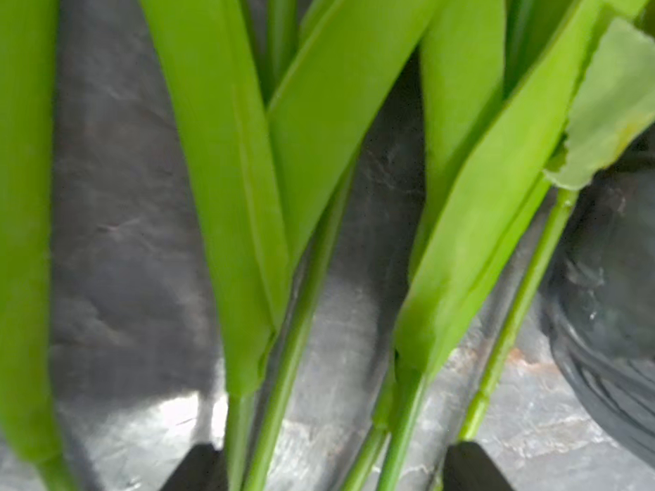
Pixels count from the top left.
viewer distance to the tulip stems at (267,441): 0.116 m
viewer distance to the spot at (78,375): 0.100 m
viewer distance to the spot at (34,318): 0.082 m
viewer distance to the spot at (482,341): 0.145 m
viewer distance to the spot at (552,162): 0.096 m
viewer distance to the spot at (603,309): 0.125 m
